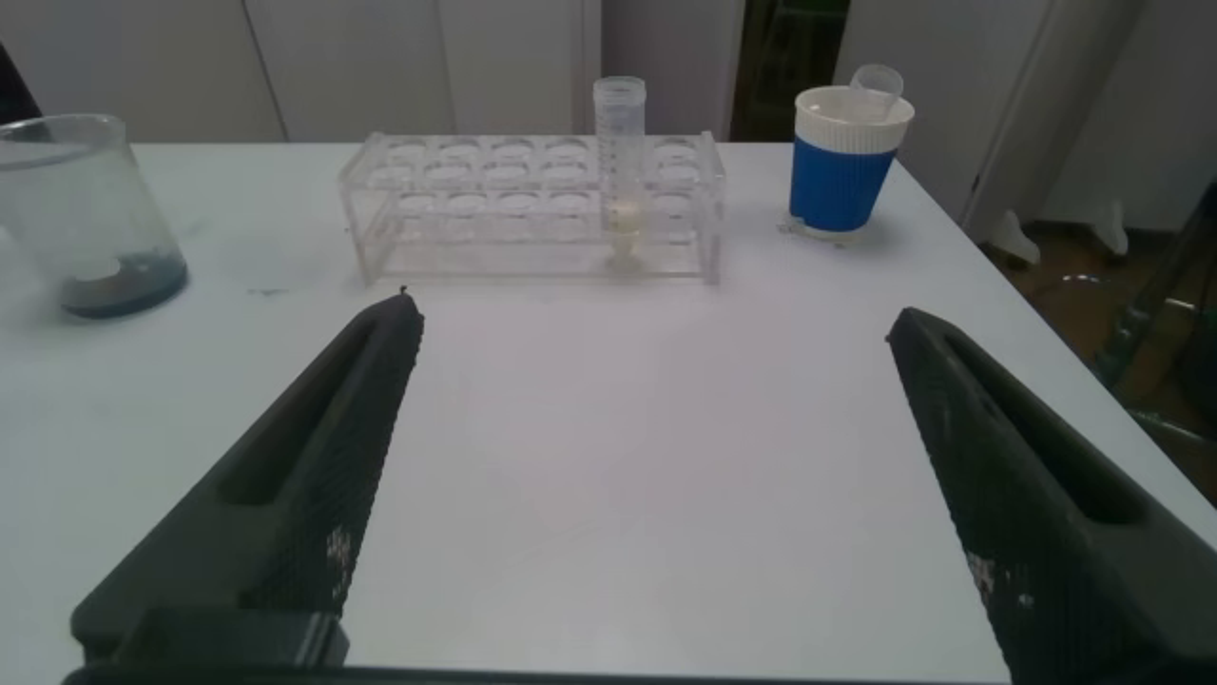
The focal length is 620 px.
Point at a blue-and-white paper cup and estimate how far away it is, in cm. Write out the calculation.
Pixel: (843, 149)
Edge pixels: (794, 153), (885, 173)
Apparent size = √((885 − 794)² + (173 − 153)²) = 93 px
Actual size ≈ 6.2 cm
Depth = focal length × actual size / apparent size = 620 × 6.2 / 93 = 41.3 cm
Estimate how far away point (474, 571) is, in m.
0.252
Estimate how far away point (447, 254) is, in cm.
43.4
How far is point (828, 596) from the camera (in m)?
0.242
